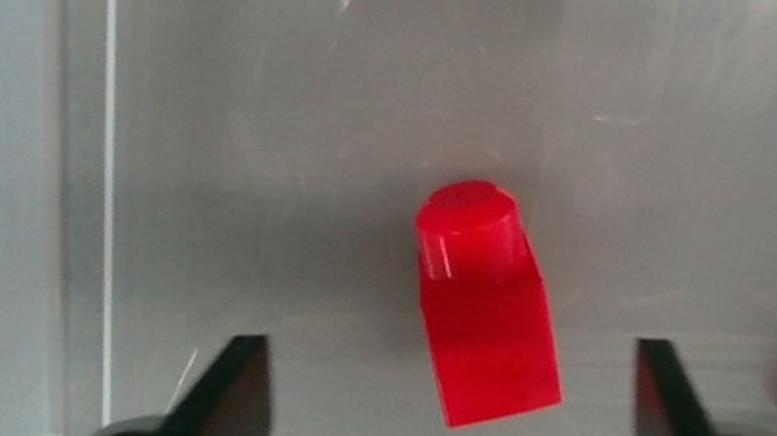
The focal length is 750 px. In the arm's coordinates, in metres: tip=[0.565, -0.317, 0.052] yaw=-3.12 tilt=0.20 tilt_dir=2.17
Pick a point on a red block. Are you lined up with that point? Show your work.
Red block: at (485, 307)
Going straight down, the gripper lands at: (447, 349)
Offset right in the image: about 0.010 m
Offset up in the image: about 0.009 m
Image right, in the arm's axes = (cos(yaw), sin(yaw)) = (cos(-3.12), sin(-3.12)) = (-1.000, -0.022)
Image up, in the arm's axes = (-sin(yaw), cos(yaw)) = (0.022, -1.000)
Move = offset right * image right + offset up * image up = 0.010 * (-1.000, -0.022) + 0.009 * (0.022, -1.000) = (-0.010, -0.009) m
New position = tip + move = (0.565, -0.317) + (-0.010, -0.009) = (0.555, -0.326) m
Distance to move = sqrt((-0.010)^2 + (-0.009)^2) = 0.013 m
Lined up (within 0.02 m)? 0.013 < 0.02, so yes
